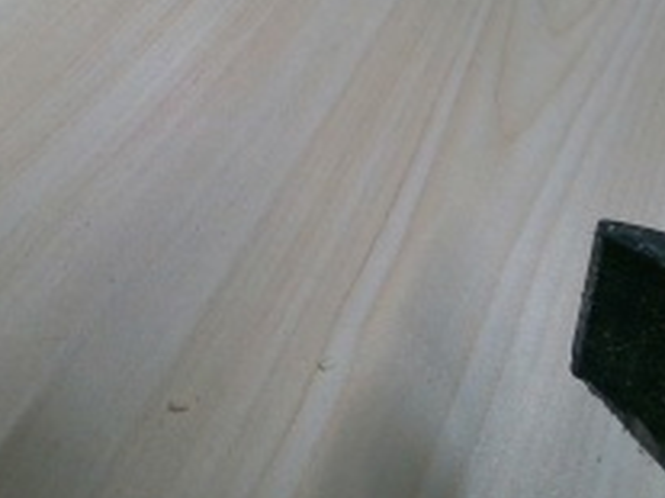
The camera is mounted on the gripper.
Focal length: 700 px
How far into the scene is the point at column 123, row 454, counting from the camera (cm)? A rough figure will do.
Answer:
11 cm
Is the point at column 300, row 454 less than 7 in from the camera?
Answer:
yes
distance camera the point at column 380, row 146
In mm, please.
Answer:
152 mm
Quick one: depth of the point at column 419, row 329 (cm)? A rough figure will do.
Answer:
13 cm
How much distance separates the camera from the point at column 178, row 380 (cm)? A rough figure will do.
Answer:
12 cm
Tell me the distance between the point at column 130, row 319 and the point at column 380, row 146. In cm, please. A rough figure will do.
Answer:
7 cm
